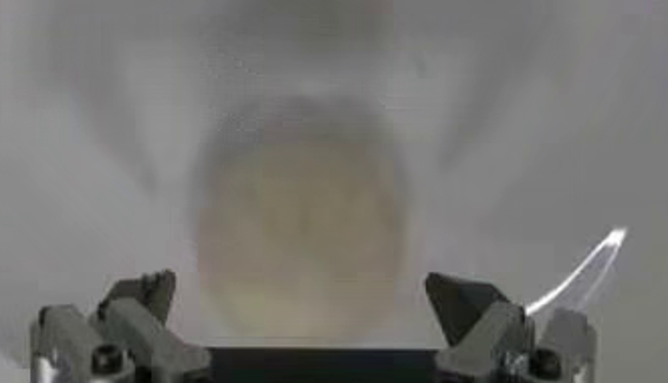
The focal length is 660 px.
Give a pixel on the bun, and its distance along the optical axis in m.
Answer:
(301, 220), 0.277 m

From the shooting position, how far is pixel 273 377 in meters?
0.159

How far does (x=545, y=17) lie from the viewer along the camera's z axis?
0.282 m

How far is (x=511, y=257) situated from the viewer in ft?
0.986

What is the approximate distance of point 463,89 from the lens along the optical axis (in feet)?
0.924

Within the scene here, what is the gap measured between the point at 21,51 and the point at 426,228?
180 mm

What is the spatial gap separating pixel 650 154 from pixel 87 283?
247 mm

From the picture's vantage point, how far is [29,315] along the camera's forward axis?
258 millimetres

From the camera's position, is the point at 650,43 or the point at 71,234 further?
the point at 650,43

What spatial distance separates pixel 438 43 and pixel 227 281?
132 mm

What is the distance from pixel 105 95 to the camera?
0.249 meters

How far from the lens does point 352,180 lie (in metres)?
0.279

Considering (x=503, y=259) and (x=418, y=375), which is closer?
(x=418, y=375)

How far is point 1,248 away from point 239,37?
12.5cm

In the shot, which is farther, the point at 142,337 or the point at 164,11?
the point at 164,11

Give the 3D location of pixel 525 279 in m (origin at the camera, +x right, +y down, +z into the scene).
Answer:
(0.083, 0.038, 0.304)

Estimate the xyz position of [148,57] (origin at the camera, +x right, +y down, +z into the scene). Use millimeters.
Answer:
(-73, -53, 251)

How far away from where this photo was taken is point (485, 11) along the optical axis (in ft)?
0.908
